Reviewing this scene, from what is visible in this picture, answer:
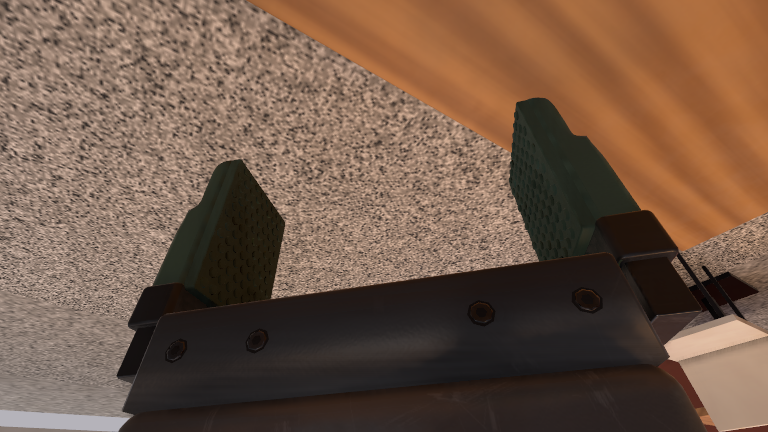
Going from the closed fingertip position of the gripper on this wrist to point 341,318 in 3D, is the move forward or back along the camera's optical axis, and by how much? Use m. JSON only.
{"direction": "back", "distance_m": 0.064}

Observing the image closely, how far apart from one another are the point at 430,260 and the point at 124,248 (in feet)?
5.061

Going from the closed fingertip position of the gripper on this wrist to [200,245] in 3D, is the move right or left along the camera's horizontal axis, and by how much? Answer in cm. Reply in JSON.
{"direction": "left", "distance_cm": 5.2}

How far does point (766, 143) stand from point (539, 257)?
1.476 feet

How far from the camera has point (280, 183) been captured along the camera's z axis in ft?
4.580

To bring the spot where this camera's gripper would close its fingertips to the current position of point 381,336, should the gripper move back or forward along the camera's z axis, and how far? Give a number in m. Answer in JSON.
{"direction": "back", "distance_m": 0.068}

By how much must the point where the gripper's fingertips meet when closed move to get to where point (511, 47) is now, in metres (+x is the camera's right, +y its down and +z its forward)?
(0.105, -0.121, 0.150)

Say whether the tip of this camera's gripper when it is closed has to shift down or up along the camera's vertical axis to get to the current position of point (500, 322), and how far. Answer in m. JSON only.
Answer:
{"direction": "down", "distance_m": 0.035}

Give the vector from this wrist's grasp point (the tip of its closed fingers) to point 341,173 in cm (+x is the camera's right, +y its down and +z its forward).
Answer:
(-16.9, -15.2, 123.7)

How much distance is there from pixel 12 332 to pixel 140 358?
348.0 cm

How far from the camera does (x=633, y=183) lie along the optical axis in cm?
40.7

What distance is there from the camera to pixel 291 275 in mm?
1936

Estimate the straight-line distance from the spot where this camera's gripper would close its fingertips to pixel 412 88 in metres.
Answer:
0.201

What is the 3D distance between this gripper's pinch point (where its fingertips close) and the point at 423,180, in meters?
1.299

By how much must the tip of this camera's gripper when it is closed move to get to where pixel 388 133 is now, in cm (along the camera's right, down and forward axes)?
(1.7, -27.9, 110.0)

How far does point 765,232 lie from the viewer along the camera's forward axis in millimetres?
1785

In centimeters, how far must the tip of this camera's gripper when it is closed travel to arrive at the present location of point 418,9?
18.9

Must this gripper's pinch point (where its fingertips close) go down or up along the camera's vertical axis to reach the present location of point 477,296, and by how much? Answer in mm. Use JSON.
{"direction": "down", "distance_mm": 32}

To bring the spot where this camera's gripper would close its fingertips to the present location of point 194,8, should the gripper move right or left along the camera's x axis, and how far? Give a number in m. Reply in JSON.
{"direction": "left", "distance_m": 0.500}

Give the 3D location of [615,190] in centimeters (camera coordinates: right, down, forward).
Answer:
(5.3, -0.6, 7.9)
